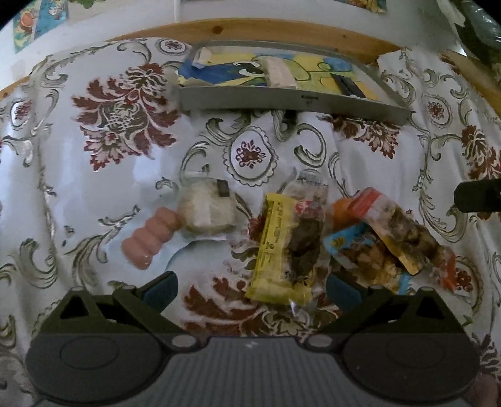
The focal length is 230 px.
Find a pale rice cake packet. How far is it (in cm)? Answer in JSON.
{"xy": [207, 208], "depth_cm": 19.2}
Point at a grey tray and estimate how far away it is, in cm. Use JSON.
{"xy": [294, 102], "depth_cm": 27.5}
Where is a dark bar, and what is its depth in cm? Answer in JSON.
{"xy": [348, 85], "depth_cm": 34.7}
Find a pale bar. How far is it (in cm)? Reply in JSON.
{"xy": [280, 74], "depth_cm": 29.6}
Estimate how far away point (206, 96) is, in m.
0.260
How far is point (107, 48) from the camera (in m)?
0.248
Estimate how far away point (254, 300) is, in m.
0.178
